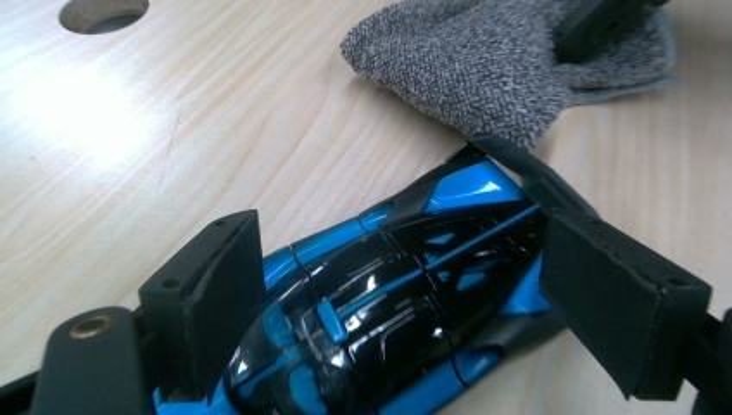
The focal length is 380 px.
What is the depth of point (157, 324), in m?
0.063
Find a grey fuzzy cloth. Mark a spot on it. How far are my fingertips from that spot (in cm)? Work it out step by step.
Where the fingertips would meet: pixel (398, 232), depth ≈ 11.4 cm
Grey fuzzy cloth: pixel (458, 54), depth ≈ 17.0 cm
Forward = object depth - fingertip depth = 17.0 - 11.4 = 5.6 cm
Right of the fingertips ≈ 3.2 cm
Down from the fingertips ≈ -7.7 cm
Distance = √(forward² + right² + down²) = √(5.6² + 3.2² + (-7.7)²) = 10.0 cm
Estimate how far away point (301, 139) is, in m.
0.175
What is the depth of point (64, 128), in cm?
17.3
